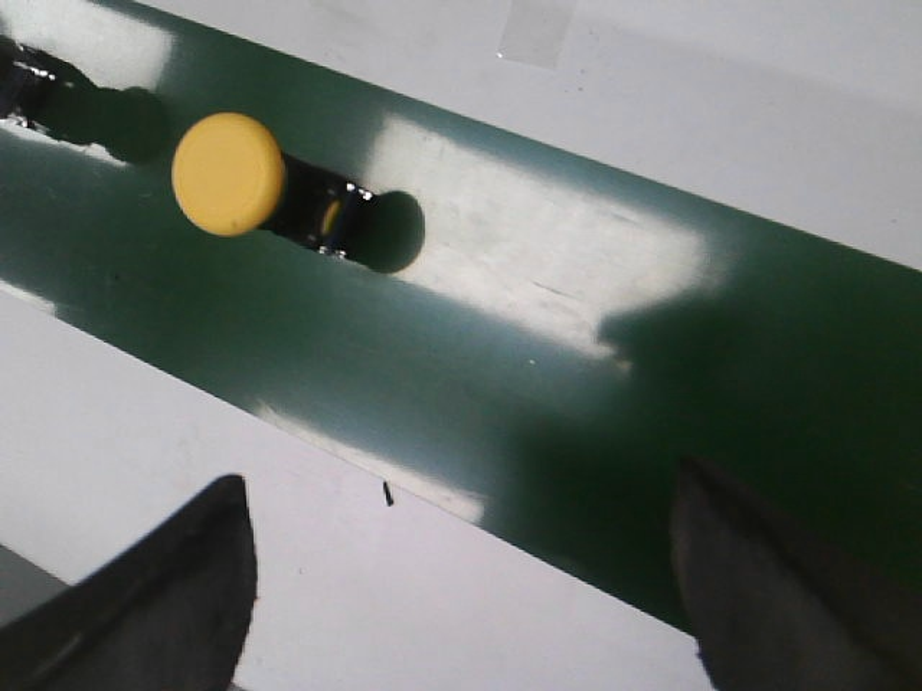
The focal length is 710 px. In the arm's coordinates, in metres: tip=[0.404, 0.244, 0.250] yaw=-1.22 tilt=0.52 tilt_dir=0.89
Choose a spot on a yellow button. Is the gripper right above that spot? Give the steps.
Yellow button: pixel (228, 169)
Spot straight below the gripper: (589, 443)
Gap right in the picture ≈ -0.090 m
Gap up in the picture ≈ 0.087 m
Picture right, in the arm's axes = (cos(yaw), sin(yaw)) = (cos(-1.22), sin(-1.22)) = (0.344, -0.939)
Picture up, in the arm's axes = (-sin(yaw), cos(yaw)) = (0.939, 0.344)
Move = gap right · picture right + gap up · picture up = -0.090 · (0.344, -0.939) + 0.087 · (0.939, 0.344) = (0.051, 0.114) m
Goal = tip + move = (0.404, 0.244) + (0.051, 0.114) = (0.455, 0.358) m
Length of the move = √(0.051² + 0.114²) = 0.125 m
Lined up (within 0.02 m)? 0.125 ≥ 0.02, so no
